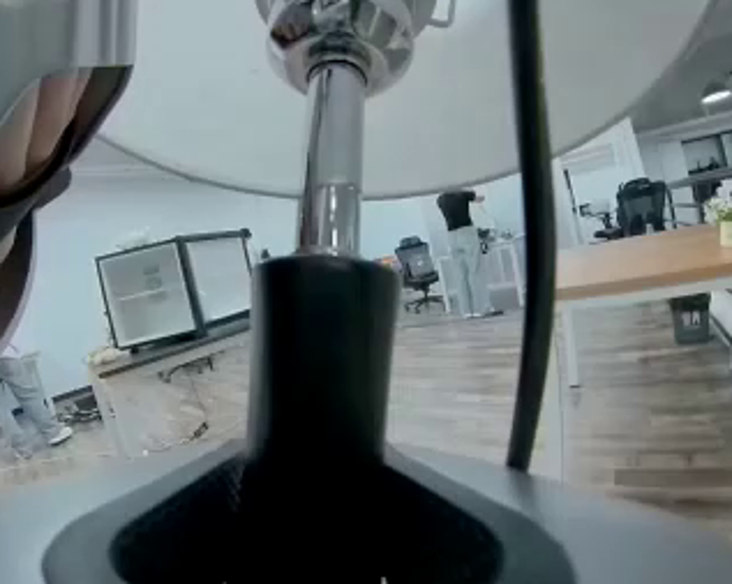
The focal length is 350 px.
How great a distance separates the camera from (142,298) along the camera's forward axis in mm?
1412

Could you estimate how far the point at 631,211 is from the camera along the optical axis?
3.075 meters

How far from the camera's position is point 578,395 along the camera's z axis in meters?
1.773

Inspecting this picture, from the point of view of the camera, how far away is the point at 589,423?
59.58 inches

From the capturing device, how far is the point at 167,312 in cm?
143.1

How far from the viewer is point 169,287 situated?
142.4 centimetres

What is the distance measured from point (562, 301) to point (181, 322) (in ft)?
4.852

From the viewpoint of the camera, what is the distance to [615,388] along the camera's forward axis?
1726 mm

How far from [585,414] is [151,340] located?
2.098m

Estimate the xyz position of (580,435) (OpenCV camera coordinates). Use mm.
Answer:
(986, 651, 1456)

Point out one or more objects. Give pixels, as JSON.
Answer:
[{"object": "stem", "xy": [322, 372]}]

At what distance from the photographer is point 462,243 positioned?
370.7 cm

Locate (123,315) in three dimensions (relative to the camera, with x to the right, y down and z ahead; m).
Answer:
(-1.097, 0.121, 1.362)
